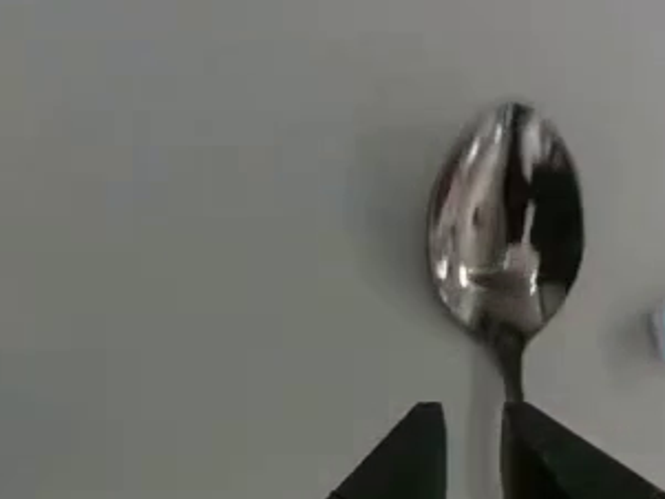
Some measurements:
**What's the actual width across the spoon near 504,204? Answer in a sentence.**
To grasp the spoon near 504,204, the gripper must open about 3.5 cm.

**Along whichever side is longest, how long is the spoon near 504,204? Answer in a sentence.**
A ruler laid along the spoon near 504,204 would read about 6.6 cm.

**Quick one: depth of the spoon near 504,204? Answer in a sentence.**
The spoon near 504,204 appears at a camera distance of 16.3 cm.

